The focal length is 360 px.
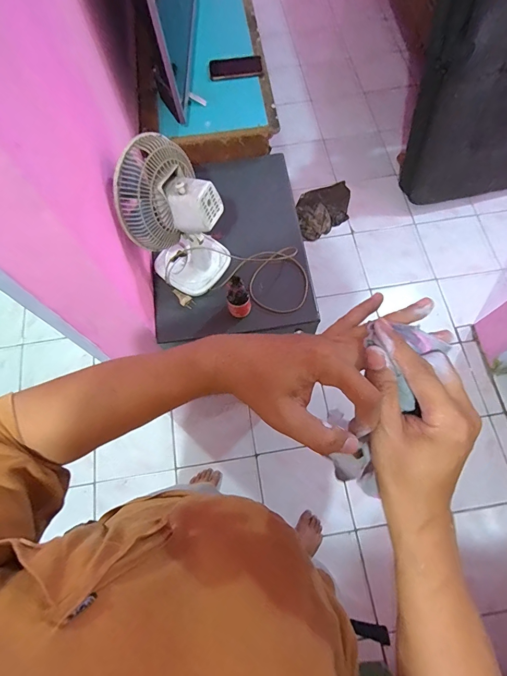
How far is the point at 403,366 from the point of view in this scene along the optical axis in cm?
26.1

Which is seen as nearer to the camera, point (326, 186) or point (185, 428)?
point (185, 428)

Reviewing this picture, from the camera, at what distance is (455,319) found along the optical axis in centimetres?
152.0

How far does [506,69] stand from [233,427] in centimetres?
163.6

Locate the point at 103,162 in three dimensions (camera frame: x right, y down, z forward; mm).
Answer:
(-277, -324, 671)

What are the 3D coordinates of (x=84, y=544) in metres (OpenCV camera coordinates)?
(-0.123, 0.150, 0.264)

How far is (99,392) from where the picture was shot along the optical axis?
12.45 inches

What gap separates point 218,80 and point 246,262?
569 mm

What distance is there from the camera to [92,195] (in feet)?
1.909

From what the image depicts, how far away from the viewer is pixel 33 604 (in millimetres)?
210

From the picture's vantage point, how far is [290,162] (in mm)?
1869

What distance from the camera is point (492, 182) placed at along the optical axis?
1.692 meters

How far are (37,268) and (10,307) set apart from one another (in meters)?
1.261

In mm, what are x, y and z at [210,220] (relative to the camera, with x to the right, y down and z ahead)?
(-85, -231, 717)

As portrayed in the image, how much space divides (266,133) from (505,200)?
136.4cm

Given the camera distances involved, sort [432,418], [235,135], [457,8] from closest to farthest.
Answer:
[432,418] → [235,135] → [457,8]

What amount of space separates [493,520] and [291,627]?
1390mm

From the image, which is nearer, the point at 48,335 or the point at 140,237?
the point at 140,237

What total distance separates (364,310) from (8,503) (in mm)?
328

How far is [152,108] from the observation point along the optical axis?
1.067 m

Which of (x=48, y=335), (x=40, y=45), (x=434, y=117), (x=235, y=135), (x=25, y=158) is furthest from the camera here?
(x=48, y=335)

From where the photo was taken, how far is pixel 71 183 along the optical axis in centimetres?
51.8

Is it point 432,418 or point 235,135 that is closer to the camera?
point 432,418
